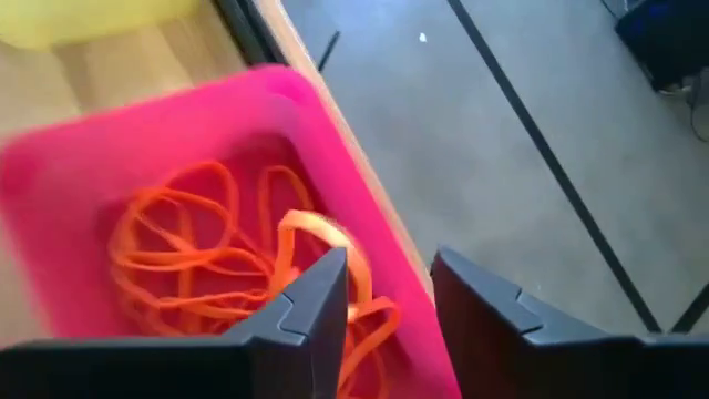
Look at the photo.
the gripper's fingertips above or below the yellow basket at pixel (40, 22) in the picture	below
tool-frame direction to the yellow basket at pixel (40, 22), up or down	up
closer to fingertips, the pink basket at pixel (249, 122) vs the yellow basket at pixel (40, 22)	pink basket
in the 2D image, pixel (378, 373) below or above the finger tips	below
